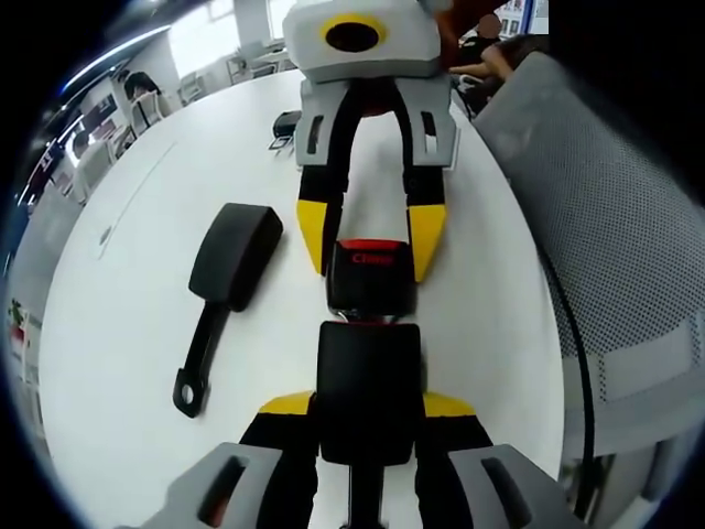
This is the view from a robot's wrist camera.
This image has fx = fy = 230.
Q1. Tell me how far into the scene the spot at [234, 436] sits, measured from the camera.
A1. 108 mm.

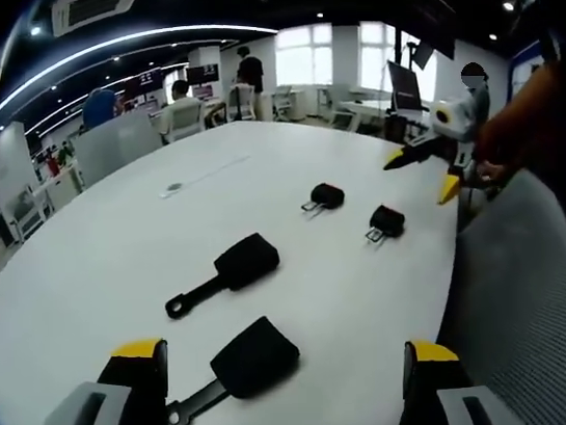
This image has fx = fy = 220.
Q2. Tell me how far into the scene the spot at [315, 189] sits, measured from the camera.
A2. 395 mm.

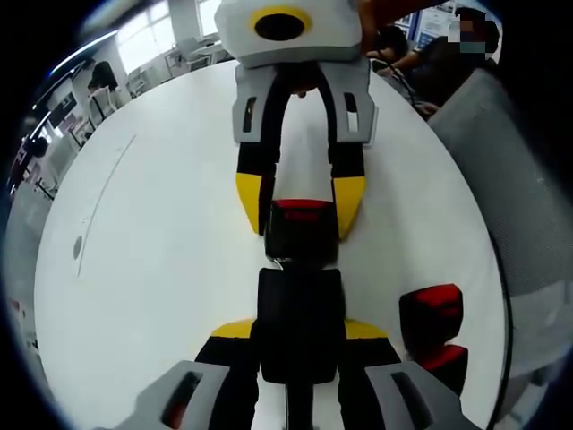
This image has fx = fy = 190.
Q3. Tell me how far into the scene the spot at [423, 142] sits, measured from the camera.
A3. 211 mm.

